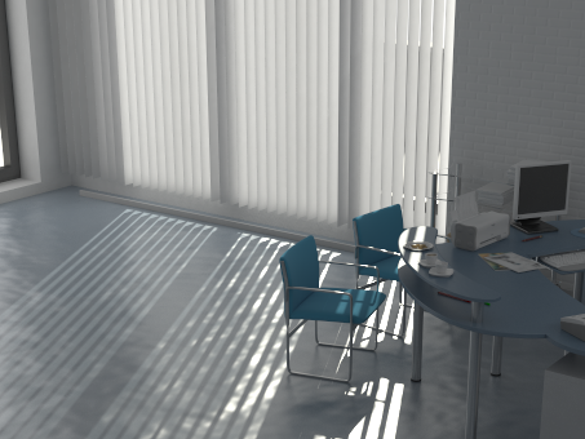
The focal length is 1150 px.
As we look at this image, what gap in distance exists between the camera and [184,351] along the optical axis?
7.03m

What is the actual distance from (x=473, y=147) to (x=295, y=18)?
1.86 meters

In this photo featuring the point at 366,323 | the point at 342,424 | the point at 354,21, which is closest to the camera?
the point at 342,424

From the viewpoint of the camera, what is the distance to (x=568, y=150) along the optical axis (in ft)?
25.5

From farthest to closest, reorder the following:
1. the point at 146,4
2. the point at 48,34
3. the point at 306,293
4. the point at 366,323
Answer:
the point at 48,34
the point at 146,4
the point at 366,323
the point at 306,293

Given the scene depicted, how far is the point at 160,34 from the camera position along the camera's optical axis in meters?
9.80

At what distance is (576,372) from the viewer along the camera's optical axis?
5.15m

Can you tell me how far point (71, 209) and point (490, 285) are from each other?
17.4 ft

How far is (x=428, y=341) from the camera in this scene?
717cm

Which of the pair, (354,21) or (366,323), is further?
(354,21)

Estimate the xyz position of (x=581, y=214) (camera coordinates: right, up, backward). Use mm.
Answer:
(1992, 33, -7820)

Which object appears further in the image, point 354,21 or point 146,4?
point 146,4

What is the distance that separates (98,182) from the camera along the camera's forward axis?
10.9 metres

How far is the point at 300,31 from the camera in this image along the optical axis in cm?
900

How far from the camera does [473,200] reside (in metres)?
6.69

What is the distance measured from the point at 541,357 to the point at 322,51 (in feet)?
10.5

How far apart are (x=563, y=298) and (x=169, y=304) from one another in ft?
10.2

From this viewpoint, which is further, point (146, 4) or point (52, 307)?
point (146, 4)

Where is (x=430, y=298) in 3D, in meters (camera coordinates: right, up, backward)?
(0.69, -0.40, -5.67)

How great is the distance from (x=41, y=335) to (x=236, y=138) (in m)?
2.98

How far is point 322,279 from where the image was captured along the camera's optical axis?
8369mm

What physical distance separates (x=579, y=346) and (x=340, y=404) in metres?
1.65

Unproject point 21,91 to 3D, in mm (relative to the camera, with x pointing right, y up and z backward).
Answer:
(-2441, 1146, -10673)
